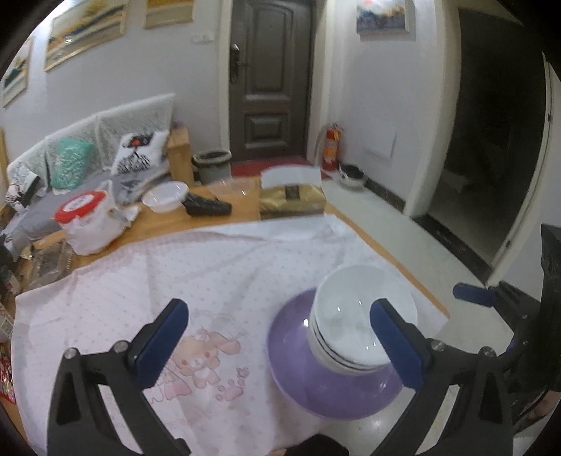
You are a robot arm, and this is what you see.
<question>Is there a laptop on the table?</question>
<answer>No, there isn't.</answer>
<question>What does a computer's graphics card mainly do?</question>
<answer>It renders images for display.</answer>
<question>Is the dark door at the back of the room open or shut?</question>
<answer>Shut</answer>
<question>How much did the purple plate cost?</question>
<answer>Can't tell from the photo.</answer>
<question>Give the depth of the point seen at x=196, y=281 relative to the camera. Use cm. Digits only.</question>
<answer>36.5</answer>
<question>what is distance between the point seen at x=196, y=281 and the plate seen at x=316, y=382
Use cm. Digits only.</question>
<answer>26.4</answer>
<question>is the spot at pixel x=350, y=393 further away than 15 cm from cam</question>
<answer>yes</answer>
